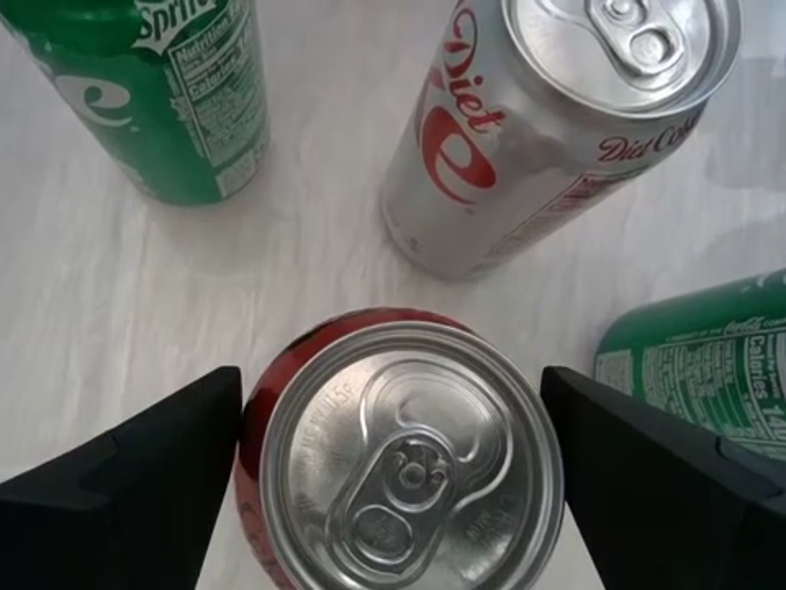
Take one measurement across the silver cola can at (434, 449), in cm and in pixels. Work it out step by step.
Physical size ≈ 5.5 cm
Endpoints: (239, 449), (559, 449)
Size in the image = 559 - 239 = 320 px
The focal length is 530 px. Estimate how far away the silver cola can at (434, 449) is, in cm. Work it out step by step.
Depth = focal length · physical size / size in the image = 530 · 5.5 / 320 = 9.1 cm
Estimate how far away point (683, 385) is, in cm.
17.7
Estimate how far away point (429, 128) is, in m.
0.153
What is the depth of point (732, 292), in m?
0.172
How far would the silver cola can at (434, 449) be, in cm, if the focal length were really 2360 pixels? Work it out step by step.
Depth = focal length · physical size / size in the image = 2360 · 5.5 / 320 = 40.6 cm
